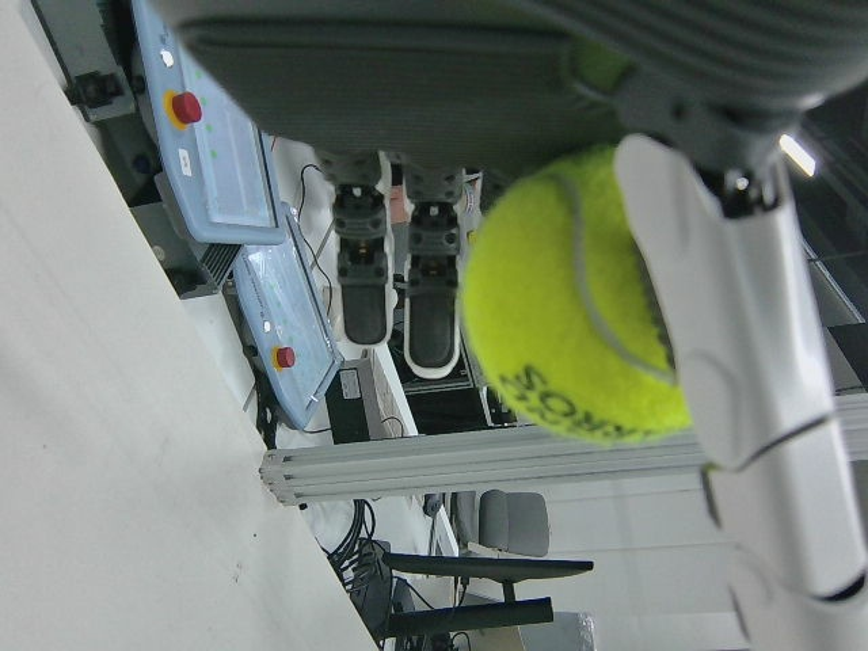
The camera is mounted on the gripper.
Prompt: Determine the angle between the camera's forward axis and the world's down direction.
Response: 77 deg

